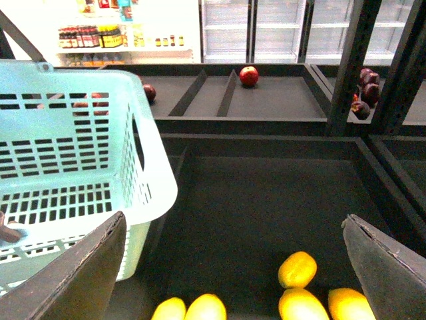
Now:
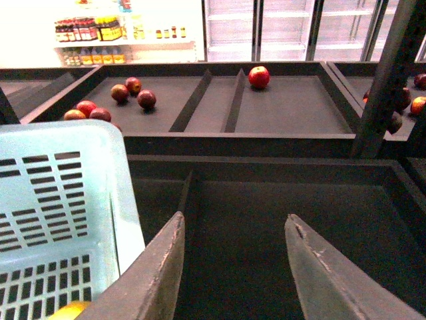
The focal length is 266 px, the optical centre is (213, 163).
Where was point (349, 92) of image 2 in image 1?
[327, 88]
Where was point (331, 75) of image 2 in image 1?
[313, 74]
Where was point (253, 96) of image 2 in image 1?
[244, 92]
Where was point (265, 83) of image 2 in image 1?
[254, 81]
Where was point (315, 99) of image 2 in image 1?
[297, 94]
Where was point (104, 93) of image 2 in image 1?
hidden
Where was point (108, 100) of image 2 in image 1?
hidden
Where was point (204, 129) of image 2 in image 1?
[198, 116]
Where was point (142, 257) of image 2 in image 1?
on the gripper
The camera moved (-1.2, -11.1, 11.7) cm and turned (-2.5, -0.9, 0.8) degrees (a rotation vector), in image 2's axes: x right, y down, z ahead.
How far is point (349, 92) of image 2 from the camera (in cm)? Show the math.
Match in image 1: (327, 88)
Lens distortion: small
Without the rotation = (327, 88) rotated by (2.5, 0.9, -0.8) degrees = (332, 73)
Parallax in y = 73 - 92 = -19 px
Pixels from centre = 73 - 163 = -90 px
Depth = (focal length * move down - pixels from centre * move ahead) / parallax = (266 * (-11.1) - (-90) * 11.7) / (-19) = (-2952.6 - (-1053)) / (-19) = -1899.6 / (-19) = 100.0 cm
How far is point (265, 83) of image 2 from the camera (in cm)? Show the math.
Match in image 1: (254, 81)
Lens distortion: small
Without the rotation = (254, 81) rotated by (2.5, 0.9, -0.8) degrees = (258, 67)
Parallax in y = 67 - 83 = -16 px
Pixels from centre = 67 - 163 = -96 px
Depth = (focal length * move down - pixels from centre * move ahead) / parallax = (266 * (-11.1) - (-96) * 11.7) / (-16) = (-2952.6 - (-1123.2)) / (-16) = -1829.4 / (-16) = 114.3 cm
